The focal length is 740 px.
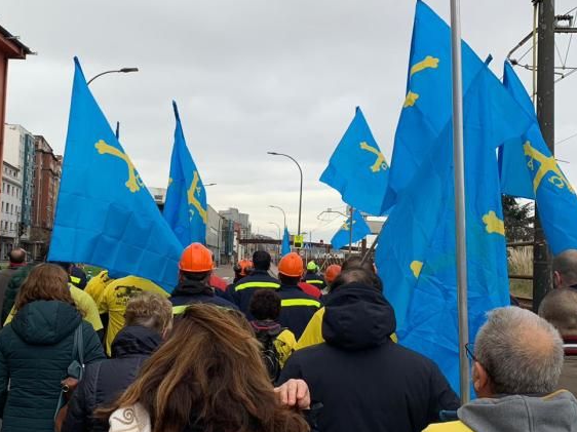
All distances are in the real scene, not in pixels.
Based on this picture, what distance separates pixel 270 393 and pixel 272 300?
9.26ft

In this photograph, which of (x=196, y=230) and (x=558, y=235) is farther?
(x=196, y=230)

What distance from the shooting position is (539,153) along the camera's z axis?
6777 millimetres

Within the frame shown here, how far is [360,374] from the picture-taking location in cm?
332

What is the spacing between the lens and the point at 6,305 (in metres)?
6.74

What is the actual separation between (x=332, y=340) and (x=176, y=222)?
17.2 ft

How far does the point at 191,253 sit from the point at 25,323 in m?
1.54

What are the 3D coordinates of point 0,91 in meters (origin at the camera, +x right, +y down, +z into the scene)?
(-10.56, -4.55, 26.54)

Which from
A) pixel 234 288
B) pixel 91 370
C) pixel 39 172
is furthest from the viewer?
pixel 39 172

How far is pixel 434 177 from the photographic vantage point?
4647 millimetres

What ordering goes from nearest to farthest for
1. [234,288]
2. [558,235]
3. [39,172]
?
[558,235] < [234,288] < [39,172]

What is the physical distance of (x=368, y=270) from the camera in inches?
187

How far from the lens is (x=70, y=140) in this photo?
6136mm

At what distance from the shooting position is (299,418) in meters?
2.46

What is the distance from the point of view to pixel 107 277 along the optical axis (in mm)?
7743

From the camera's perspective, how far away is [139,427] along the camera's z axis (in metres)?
2.29

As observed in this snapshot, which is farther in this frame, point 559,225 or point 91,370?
point 559,225

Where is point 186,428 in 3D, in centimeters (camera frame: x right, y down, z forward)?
(-32, 66, 231)

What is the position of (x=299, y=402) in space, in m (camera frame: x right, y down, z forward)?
(0.04, 0.66, 2.62)

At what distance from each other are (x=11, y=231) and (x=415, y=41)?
216 ft

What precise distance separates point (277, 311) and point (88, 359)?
58.0 inches

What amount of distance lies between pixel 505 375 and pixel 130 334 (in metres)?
1.86

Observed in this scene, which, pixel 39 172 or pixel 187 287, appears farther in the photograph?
pixel 39 172
